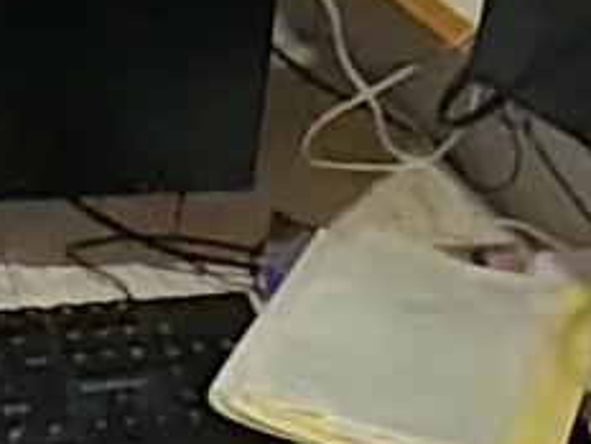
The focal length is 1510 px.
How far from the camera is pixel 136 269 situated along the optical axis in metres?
1.104

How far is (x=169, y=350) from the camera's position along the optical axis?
0.988m

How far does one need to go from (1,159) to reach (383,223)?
329 millimetres

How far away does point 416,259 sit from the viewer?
1116mm

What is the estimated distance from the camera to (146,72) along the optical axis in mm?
1003

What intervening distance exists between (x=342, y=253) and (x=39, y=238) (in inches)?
8.72

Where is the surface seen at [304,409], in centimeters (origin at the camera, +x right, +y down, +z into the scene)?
(0.5, 11.0, 89.4)

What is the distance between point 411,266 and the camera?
110.6 centimetres

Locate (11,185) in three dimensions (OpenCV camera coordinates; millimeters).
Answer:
(-194, -26, 1024)

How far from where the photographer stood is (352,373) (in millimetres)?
971

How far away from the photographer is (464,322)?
3.438 feet

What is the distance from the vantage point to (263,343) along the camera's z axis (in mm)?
975

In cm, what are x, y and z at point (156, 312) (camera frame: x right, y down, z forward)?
(-9.4, 6.1, 102.5)

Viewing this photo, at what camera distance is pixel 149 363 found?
0.976 m
